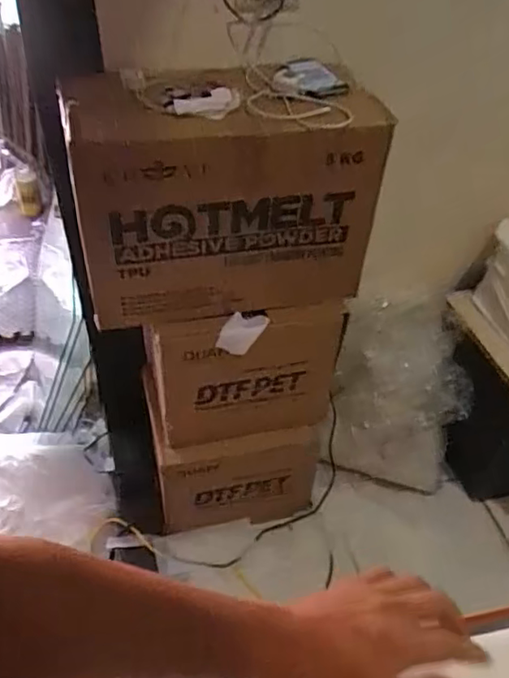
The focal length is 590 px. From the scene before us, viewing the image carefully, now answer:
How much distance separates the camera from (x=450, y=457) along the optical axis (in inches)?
62.99

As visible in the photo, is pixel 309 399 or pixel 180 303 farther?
pixel 309 399

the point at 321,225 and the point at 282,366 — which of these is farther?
the point at 282,366

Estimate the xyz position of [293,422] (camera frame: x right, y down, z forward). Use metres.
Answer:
(0.092, 0.199, 1.401)

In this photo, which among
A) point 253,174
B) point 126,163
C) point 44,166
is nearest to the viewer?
point 126,163

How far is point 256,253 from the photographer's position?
43.62 inches

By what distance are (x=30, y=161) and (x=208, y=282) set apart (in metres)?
1.786

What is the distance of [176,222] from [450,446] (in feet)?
3.268

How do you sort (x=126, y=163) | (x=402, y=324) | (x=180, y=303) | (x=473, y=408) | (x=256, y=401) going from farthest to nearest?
(x=402, y=324) → (x=473, y=408) → (x=256, y=401) → (x=180, y=303) → (x=126, y=163)

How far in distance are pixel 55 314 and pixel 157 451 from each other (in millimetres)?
1108

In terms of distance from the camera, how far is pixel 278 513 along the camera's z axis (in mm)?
1501

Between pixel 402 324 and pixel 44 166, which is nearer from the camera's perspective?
pixel 402 324

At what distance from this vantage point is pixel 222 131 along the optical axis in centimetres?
92.8

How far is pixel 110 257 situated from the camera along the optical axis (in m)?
1.051

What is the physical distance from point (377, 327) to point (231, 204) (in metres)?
0.814

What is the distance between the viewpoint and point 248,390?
1.263 metres

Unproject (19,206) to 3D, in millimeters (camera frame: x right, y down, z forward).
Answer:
(-1007, -566, 2560)

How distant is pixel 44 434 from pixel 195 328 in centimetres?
83.8

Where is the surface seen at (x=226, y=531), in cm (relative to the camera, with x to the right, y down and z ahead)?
(-7.2, 50.0, 152.2)

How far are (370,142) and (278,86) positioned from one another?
184 millimetres

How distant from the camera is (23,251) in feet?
8.453

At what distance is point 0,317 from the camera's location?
2192 mm

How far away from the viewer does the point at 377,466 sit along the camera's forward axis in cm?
162.3
